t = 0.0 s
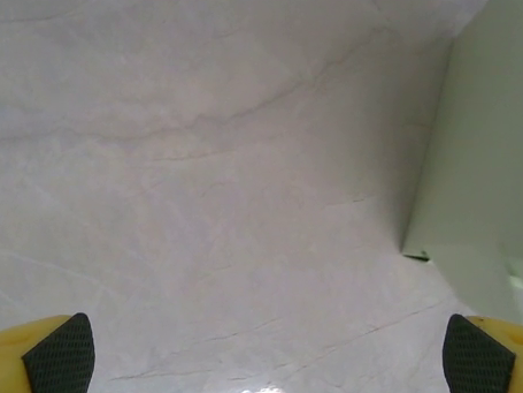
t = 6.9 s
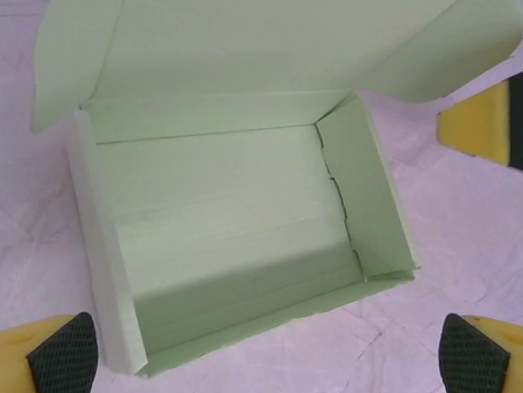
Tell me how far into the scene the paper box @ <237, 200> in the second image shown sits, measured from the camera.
~24.2 cm
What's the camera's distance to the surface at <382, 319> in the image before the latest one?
~28.0 cm
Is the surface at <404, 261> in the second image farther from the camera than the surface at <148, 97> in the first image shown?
yes
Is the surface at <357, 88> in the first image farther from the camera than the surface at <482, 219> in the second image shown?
no
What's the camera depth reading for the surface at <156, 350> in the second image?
~20.2 cm
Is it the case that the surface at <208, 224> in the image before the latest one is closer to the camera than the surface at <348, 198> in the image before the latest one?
yes
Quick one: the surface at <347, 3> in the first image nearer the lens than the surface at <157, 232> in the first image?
no
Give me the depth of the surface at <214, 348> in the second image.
~19.4 cm
